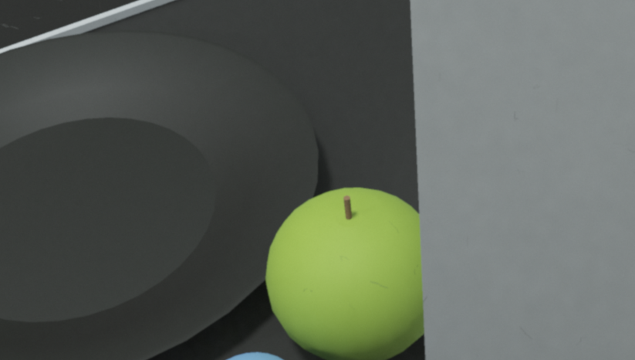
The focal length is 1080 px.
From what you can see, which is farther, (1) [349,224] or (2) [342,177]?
(2) [342,177]

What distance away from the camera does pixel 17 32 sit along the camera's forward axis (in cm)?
61.0

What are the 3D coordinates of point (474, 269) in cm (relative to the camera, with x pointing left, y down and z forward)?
(-4.8, 2.7, 33.2)

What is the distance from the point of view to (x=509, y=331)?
1.139ft

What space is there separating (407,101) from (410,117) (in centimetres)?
1.3

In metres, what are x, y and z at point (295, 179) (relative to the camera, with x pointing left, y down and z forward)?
(0.010, 0.000, 0.481)

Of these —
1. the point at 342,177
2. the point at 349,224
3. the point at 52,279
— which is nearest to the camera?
the point at 349,224

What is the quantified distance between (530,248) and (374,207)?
0.310ft

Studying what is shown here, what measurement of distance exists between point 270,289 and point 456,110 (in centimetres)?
14.4

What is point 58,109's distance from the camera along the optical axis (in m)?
0.556

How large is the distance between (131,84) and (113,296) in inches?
5.50

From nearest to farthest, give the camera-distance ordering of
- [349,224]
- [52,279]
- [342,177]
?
[349,224] → [52,279] → [342,177]

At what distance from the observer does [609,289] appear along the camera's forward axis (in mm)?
321

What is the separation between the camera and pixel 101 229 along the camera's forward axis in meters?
0.493

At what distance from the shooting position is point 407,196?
49.5 cm

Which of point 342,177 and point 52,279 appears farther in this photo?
point 342,177

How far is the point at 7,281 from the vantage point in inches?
18.66

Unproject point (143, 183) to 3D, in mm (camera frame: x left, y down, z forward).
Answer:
(83, 2, 513)

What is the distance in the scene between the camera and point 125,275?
0.470m

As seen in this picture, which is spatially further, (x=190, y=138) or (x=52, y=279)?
(x=190, y=138)

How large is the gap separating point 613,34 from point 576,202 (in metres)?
0.058

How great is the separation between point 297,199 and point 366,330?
0.095m

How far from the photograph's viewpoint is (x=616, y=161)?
28.7 centimetres
